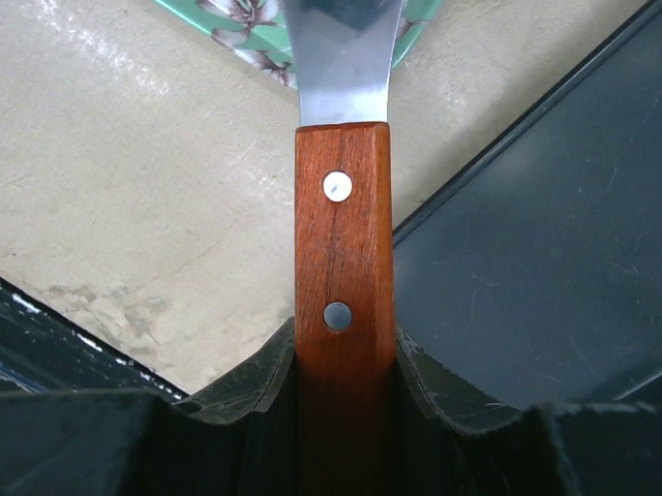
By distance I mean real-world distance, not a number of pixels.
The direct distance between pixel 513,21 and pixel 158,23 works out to 172 mm.
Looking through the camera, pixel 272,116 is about 239 mm away.
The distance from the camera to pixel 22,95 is 240 mm.
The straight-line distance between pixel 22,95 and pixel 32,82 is 10 mm.
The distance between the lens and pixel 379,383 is 89 mm.
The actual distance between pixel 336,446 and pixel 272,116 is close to 183 mm.
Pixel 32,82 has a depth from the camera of 236 mm.
